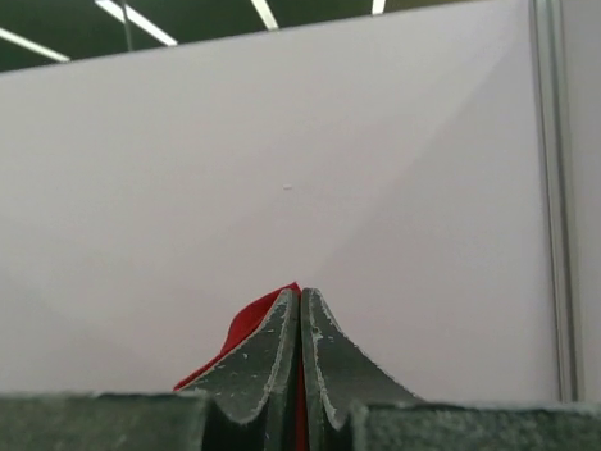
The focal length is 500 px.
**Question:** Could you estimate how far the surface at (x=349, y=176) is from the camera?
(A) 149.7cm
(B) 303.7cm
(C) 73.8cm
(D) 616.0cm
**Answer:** C

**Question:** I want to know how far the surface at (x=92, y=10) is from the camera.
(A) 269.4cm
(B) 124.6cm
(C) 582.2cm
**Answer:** A

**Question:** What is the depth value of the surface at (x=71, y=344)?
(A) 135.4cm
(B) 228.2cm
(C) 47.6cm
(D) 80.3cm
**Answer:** D

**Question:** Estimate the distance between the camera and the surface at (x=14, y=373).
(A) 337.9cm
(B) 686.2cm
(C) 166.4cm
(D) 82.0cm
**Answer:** D

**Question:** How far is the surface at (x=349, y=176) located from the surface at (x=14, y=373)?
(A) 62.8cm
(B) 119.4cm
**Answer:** A

